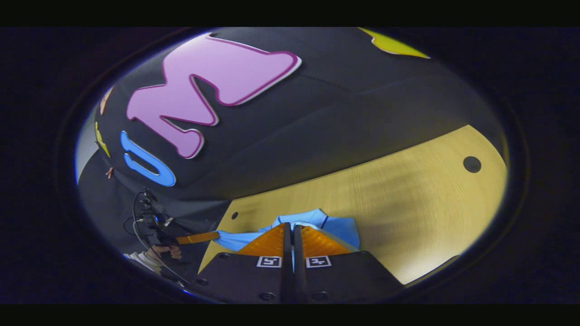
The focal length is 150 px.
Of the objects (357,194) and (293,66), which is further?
(357,194)

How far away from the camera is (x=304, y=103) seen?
0.232 m

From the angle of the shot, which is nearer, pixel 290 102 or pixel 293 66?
pixel 293 66

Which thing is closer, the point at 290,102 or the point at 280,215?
the point at 290,102

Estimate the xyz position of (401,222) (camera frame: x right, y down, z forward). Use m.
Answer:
(0.216, 0.125, 0.201)

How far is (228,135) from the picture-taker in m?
0.294

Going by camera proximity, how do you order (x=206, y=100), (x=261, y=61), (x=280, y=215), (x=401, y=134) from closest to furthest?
(x=261, y=61)
(x=206, y=100)
(x=401, y=134)
(x=280, y=215)

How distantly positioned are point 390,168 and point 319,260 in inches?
13.86

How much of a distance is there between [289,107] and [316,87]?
6.4cm

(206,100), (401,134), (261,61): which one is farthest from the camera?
(401,134)

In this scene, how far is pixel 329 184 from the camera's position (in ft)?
1.405

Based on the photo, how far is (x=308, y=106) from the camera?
23.8cm

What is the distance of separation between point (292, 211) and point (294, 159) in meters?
0.199

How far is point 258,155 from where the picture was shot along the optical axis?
1.189ft

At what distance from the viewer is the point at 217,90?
0.648 feet

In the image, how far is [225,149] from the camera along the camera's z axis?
332 mm

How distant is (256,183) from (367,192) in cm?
37.2

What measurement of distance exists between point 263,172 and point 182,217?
0.758 meters

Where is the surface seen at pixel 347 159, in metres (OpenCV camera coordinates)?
(0.153, -0.023, 0.371)

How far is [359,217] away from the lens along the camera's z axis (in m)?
0.282

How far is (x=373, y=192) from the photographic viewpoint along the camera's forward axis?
303mm

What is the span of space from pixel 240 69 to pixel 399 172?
0.411 metres

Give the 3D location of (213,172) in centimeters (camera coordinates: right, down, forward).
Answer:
(-25.0, 2.2, 41.9)
